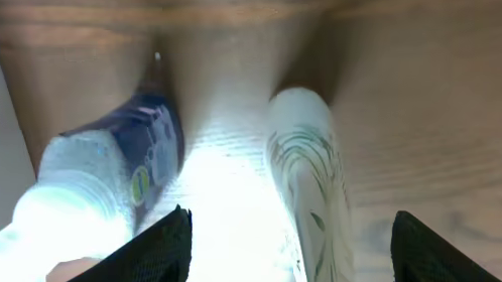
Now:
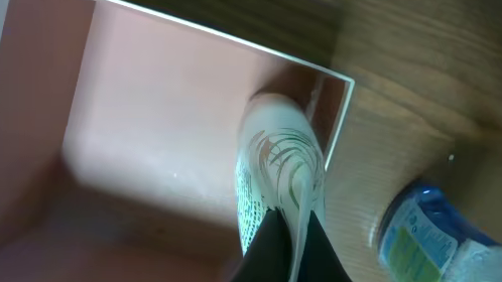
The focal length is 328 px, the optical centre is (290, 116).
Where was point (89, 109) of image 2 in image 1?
out of view
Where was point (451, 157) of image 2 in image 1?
[158, 56]
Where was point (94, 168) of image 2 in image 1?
out of view
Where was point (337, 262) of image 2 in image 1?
on the gripper
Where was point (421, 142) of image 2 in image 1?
[120, 54]
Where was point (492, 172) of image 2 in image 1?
[210, 52]
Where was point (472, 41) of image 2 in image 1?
out of view
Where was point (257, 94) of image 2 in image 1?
out of view
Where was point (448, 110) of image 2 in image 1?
[125, 9]
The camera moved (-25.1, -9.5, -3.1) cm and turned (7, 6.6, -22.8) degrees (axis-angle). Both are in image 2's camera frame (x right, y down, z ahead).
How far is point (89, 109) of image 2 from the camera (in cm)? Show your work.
In image 1: out of view, so can't triangulate
Estimated depth ≈ 26.0 cm
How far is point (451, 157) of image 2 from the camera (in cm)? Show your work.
In image 1: (158, 56)
Lens distortion: small
Without the rotation = (158, 56) rotated by (-7, -6.6, 22.8) degrees = (144, 39)
Disparity in x = 144 - 451 = -307 px
Pixels from centre = 144 - 290 = -146 px
Depth = (focal length × move right - pixels from centre × move ahead) / disparity = (328 × (-25.1) - (-146) × (-3.1)) / (-307) = (-8232.8 - 452.6) / (-307) = -8685.4 / (-307) = 28.3 cm
